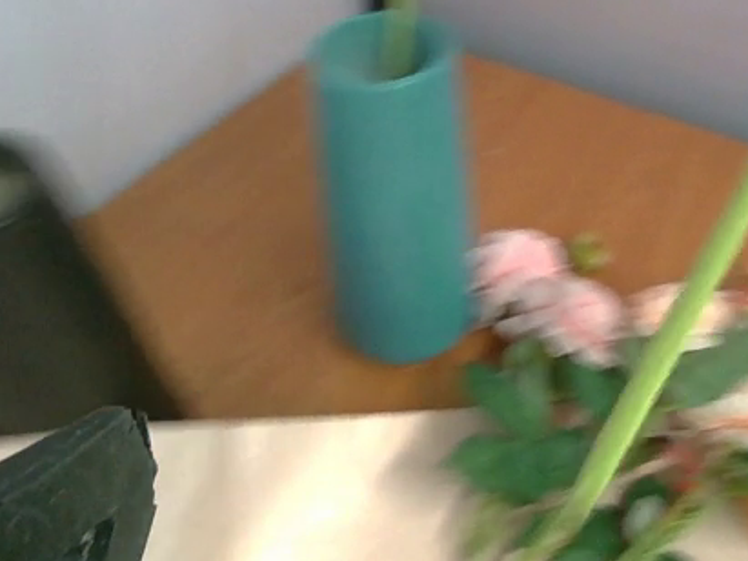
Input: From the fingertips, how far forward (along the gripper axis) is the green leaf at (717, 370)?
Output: 25.1 cm
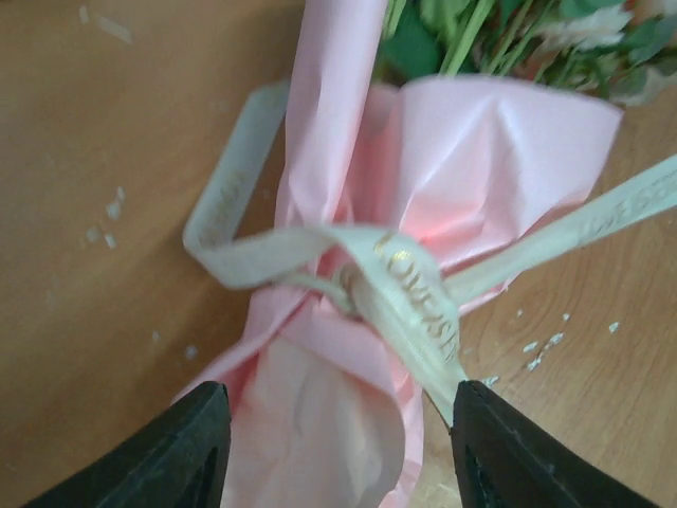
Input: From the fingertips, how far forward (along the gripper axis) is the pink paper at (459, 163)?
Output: 8.6 cm
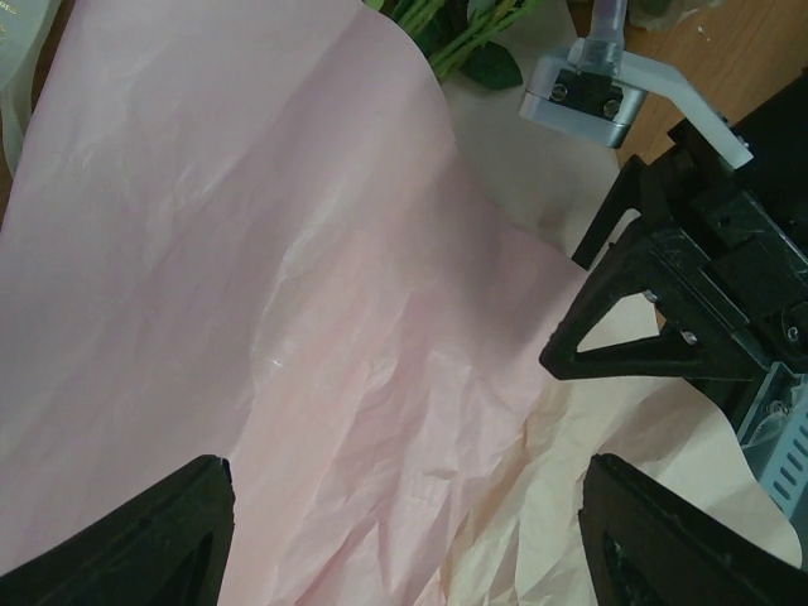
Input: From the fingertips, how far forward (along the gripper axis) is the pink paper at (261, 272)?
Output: 14.0 cm
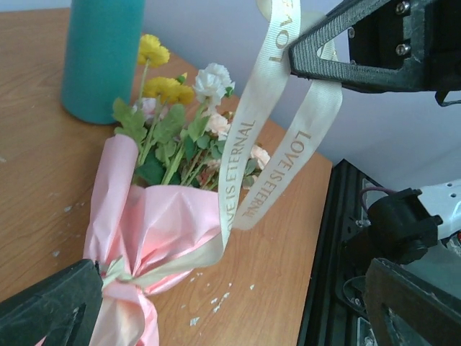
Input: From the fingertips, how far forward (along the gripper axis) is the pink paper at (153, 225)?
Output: 14.8 cm
